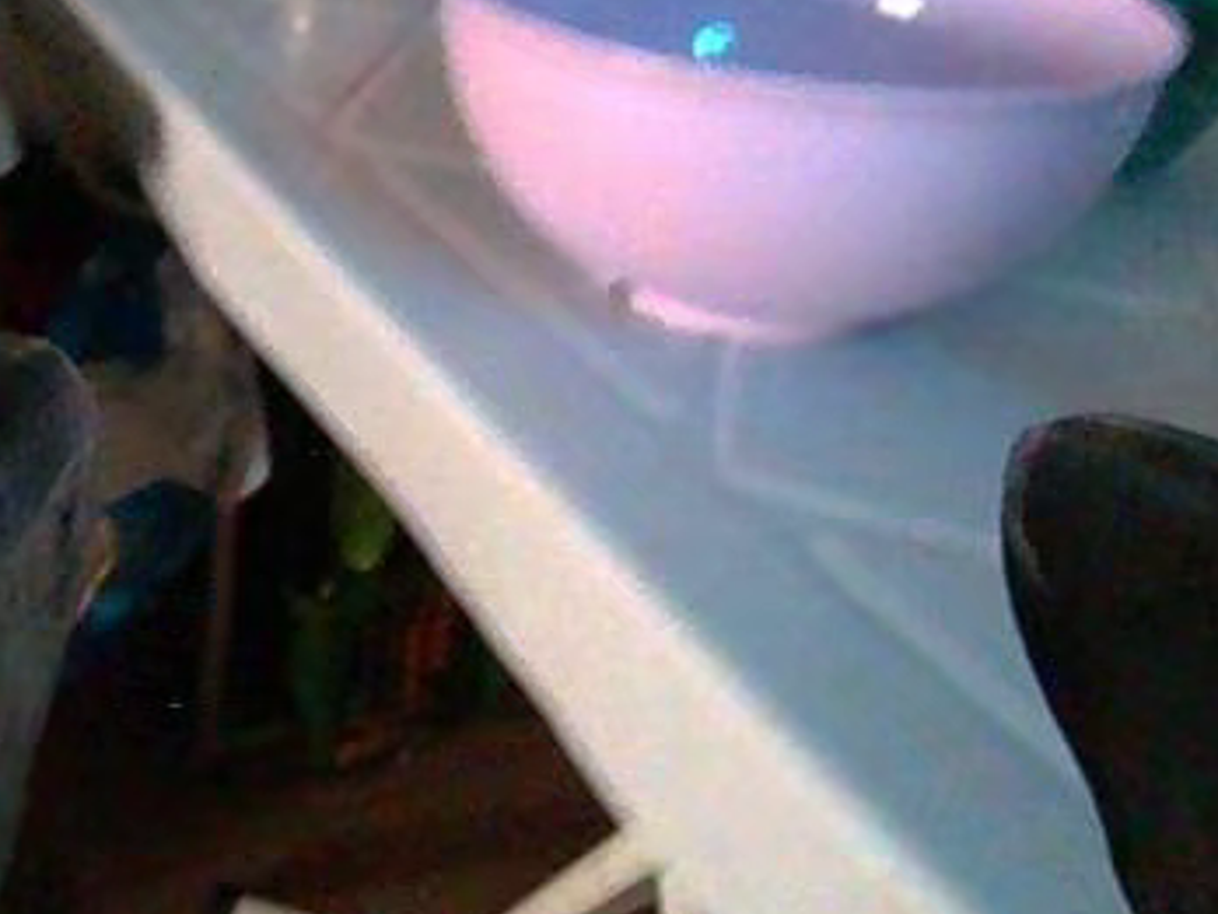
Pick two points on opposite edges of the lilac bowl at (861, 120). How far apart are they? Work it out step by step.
True size ≈ 11.9 cm
Edges: (467, 120), (1142, 120)
Size in the image = 1142 - 467 = 675 px
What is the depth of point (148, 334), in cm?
83.7
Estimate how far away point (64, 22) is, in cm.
47.1
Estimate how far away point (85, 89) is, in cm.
46.3
